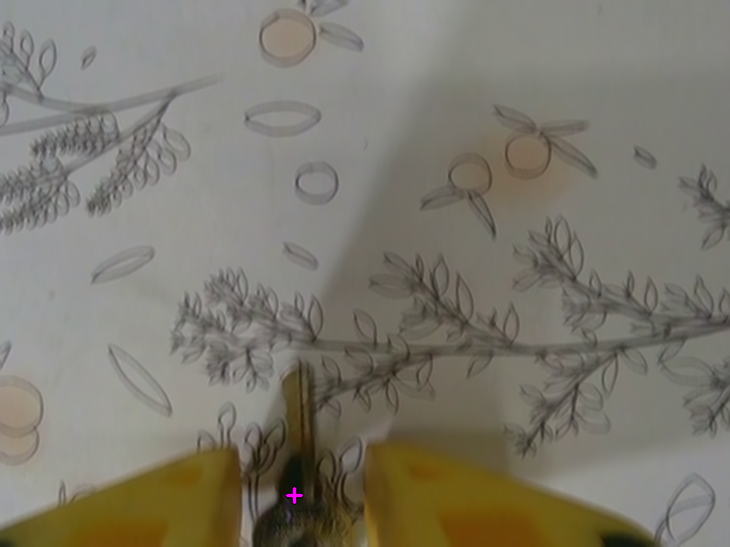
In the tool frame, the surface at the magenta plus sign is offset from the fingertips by 0.002 metres left, 0.002 metres down and 0.002 metres back.
